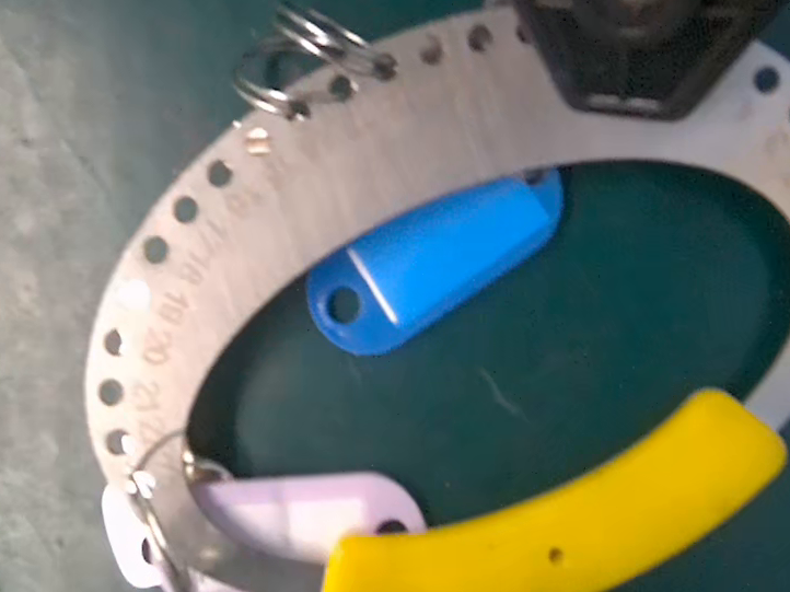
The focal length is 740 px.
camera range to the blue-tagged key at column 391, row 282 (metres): 0.13
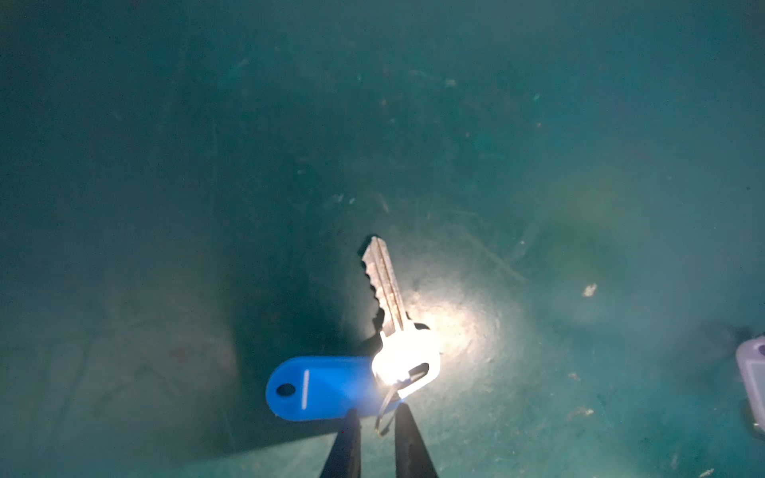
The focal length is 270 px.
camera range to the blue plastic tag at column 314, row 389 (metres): 0.08
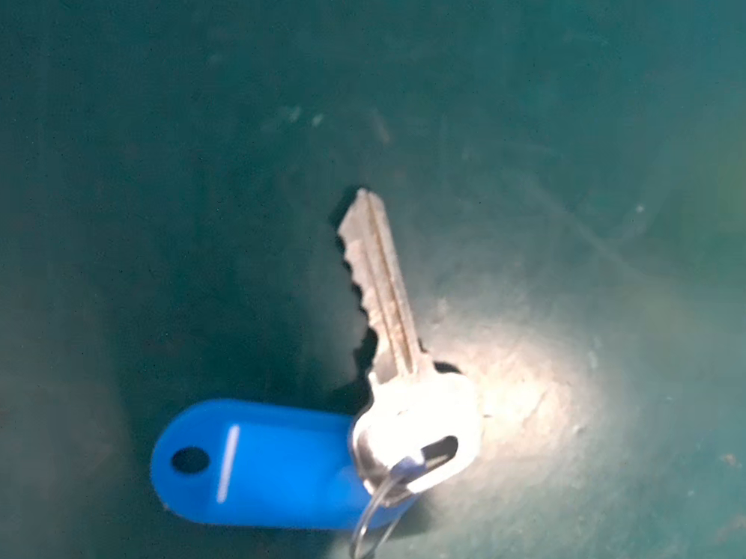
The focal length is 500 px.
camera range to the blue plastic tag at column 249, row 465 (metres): 0.08
